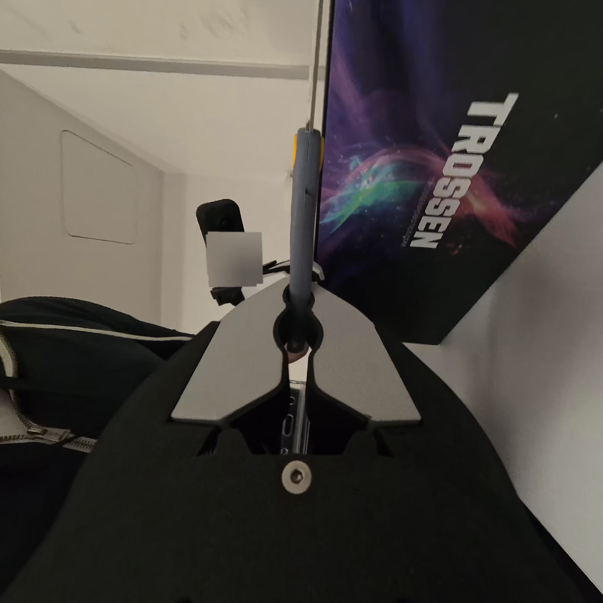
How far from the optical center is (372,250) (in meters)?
0.29

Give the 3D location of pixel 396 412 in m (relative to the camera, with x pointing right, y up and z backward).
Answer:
(0.024, -0.029, -0.065)

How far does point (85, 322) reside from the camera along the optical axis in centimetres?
33.1

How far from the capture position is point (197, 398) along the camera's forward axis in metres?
0.07

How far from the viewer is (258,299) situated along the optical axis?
0.11m

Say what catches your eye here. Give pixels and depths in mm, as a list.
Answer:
- dark zipped jacket [65,352]: 285 mm
- scissors [305,228]: 128 mm

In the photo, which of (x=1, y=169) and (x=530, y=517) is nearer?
(x=530, y=517)

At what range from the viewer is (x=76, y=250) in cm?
126.3

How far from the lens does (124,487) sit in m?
0.05

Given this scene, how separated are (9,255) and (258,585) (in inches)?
59.32

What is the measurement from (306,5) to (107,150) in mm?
1336

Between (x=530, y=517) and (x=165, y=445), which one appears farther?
(x=530, y=517)

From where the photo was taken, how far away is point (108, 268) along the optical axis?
1467mm

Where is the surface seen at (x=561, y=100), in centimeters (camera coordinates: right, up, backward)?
(17.5, 13.5, -17.0)

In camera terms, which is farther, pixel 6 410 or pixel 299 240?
pixel 6 410

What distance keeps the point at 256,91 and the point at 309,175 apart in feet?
3.31

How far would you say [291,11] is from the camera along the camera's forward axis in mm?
584

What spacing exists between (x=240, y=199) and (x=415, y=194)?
1779mm
